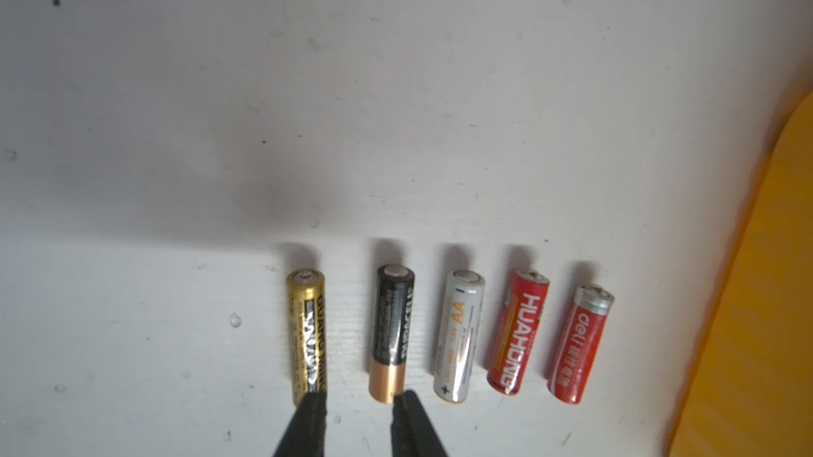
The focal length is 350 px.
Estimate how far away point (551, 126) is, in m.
0.133
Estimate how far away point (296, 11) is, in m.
0.109
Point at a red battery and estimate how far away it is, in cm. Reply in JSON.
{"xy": [526, 284], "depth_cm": 13.5}
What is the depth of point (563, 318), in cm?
15.5
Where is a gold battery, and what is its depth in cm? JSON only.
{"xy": [305, 282], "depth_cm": 12.0}
